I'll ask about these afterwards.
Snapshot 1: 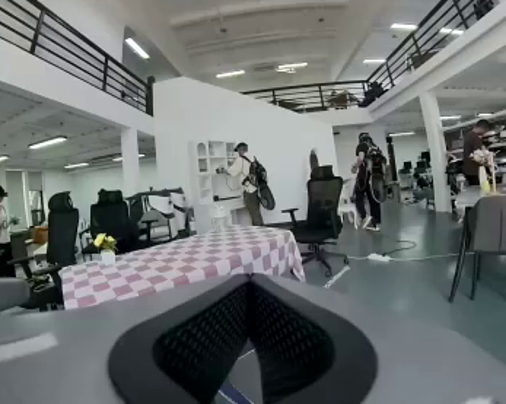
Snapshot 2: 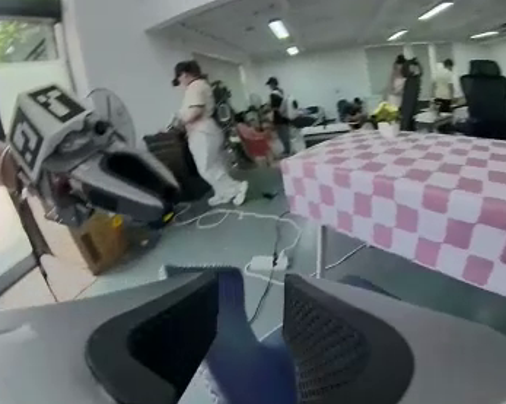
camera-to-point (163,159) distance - 2.35 m.
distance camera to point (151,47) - 2.54 m.
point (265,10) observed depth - 2.97 m.
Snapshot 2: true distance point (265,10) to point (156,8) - 1.91 m.
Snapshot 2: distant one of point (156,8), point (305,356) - Point (156,8).
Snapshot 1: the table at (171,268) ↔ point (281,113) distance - 4.09 m.
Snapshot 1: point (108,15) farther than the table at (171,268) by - 2.03 m.
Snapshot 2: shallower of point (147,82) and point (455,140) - Point (455,140).
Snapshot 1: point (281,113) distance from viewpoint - 4.27 m.
